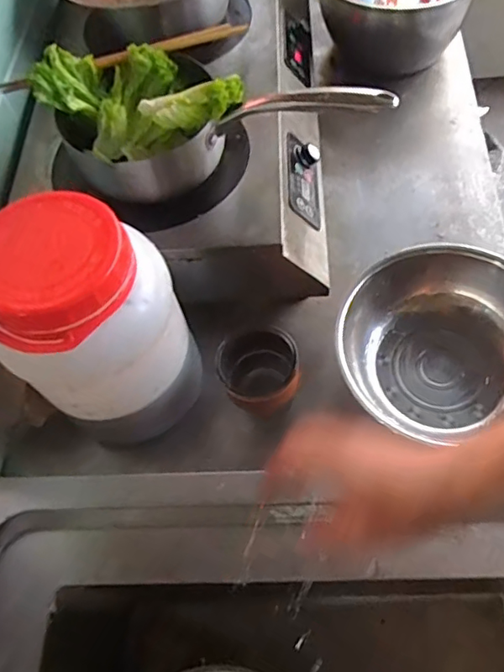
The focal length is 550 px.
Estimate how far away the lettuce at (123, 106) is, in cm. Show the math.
Edge pixels: (29, 87), (244, 91)
Physical size ≈ 24.0 cm
Size in pixels = √((244 - 29)² + (91 - 87)²) = 215 px
Distance from the camera = focal length · physical size / size in pixels = 550 · 24.0 / 215 = 61.4 cm
